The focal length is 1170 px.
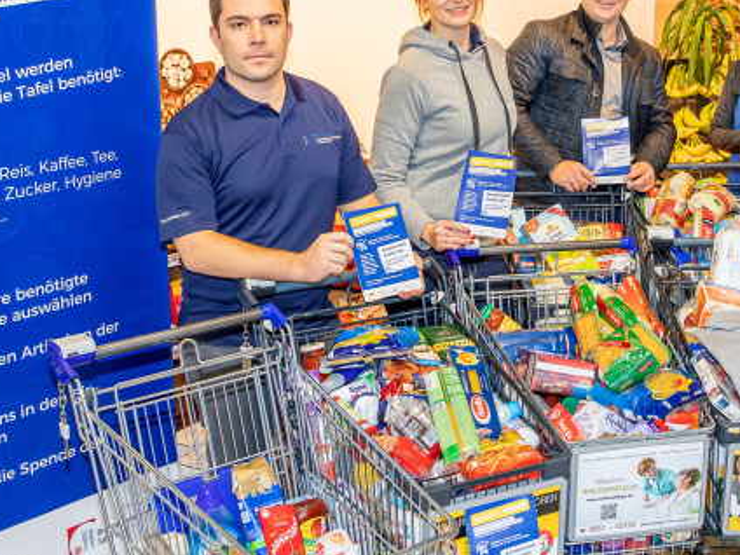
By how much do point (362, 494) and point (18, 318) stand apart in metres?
1.12

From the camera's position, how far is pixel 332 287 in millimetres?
3122

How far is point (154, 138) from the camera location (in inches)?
131

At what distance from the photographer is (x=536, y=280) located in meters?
3.21

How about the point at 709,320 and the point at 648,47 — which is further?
the point at 648,47

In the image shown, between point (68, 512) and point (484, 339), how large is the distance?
4.36ft

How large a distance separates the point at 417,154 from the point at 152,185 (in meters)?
0.80

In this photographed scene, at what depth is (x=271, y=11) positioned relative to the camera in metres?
2.98

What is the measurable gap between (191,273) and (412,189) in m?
0.79

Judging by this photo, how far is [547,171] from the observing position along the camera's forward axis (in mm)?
3909

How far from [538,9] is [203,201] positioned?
4470 mm

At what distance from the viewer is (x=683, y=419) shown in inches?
104

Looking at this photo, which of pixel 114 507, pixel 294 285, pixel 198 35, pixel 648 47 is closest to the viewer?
pixel 114 507

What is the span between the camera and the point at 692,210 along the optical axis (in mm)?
3743

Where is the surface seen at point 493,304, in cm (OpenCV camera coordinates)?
(34, 7, 323)

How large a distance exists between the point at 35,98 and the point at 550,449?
61.9 inches

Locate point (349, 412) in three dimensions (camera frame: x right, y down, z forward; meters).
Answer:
(-0.04, 0.29, 2.56)

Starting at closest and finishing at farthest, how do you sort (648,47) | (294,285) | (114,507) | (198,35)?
(114,507)
(294,285)
(648,47)
(198,35)

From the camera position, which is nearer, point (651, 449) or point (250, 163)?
point (651, 449)

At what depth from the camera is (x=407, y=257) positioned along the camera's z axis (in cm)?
271

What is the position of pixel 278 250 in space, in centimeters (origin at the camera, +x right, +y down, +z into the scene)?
(-23, -7, 299)

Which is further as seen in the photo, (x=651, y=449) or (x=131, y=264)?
(x=131, y=264)

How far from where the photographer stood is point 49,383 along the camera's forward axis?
320 cm
